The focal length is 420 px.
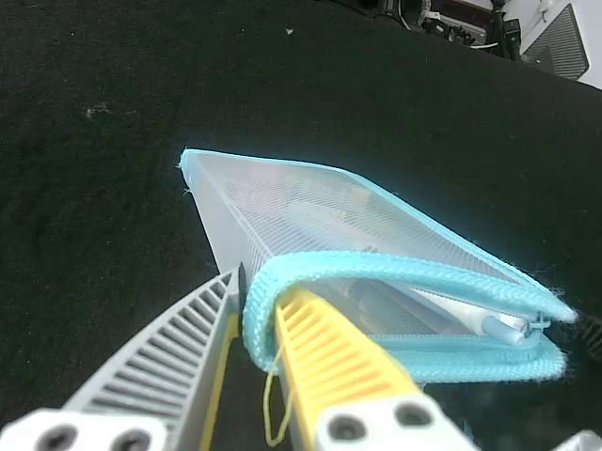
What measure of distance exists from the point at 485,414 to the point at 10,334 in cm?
31.0

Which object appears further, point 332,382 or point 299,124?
point 299,124

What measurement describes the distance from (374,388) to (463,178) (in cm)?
34.5

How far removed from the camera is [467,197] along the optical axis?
15.03 inches

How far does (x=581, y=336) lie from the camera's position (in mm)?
303

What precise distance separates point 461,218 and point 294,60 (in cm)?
26.1

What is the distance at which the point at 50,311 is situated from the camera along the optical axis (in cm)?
28.9

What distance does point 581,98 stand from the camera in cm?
48.4

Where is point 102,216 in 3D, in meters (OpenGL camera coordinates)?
(-0.158, 0.004, -0.338)

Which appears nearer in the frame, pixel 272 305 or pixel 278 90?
pixel 272 305

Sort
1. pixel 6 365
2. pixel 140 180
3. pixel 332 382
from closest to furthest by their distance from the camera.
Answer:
pixel 332 382, pixel 6 365, pixel 140 180

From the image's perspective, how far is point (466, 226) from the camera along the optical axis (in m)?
0.360

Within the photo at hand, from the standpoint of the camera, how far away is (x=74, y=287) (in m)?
0.300

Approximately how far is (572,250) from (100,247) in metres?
0.377

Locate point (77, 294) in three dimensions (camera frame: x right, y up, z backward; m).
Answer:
(-0.156, -0.051, -0.298)

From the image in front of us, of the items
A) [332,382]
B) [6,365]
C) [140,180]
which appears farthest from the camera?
[140,180]

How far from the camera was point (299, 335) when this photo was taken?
108mm

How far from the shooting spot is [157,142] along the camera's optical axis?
39.3cm

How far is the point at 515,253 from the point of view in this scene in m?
0.347

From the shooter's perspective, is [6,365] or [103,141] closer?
[6,365]

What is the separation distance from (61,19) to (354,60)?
34.5 cm

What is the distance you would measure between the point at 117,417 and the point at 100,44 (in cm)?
49.8

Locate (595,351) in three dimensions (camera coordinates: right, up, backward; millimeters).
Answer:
(206, -91, -296)
